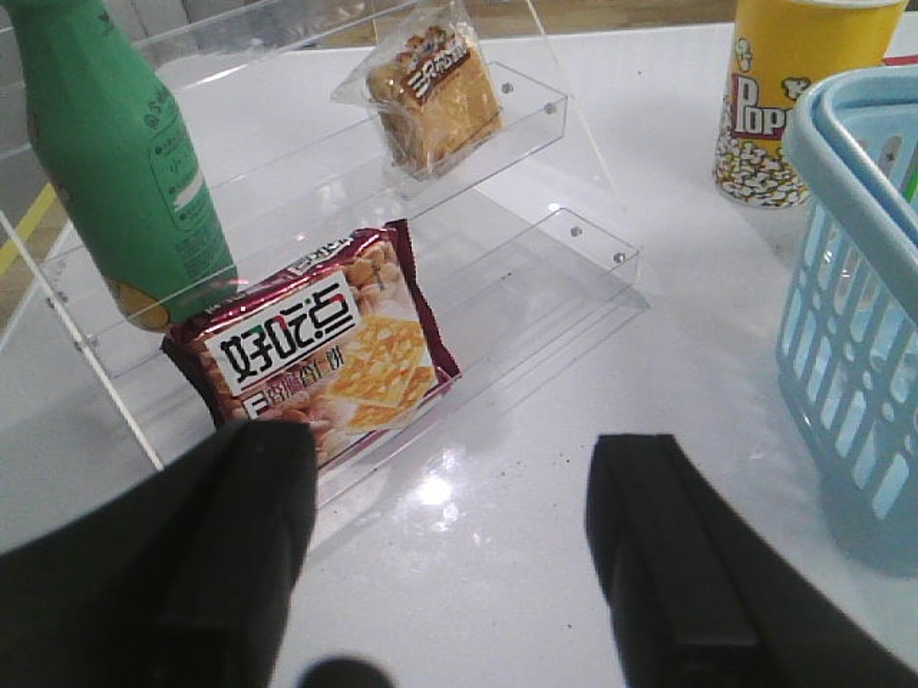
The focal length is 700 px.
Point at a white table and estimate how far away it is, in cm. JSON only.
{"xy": [488, 532], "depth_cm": 40.0}
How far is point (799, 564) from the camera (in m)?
0.379
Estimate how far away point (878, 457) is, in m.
0.353
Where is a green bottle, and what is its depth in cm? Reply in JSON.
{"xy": [116, 159], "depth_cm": 31.2}
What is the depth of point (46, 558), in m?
0.075
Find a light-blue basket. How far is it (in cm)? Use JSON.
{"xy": [861, 360], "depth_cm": 35.0}
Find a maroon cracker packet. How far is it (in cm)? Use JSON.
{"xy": [323, 351], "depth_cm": 38.2}
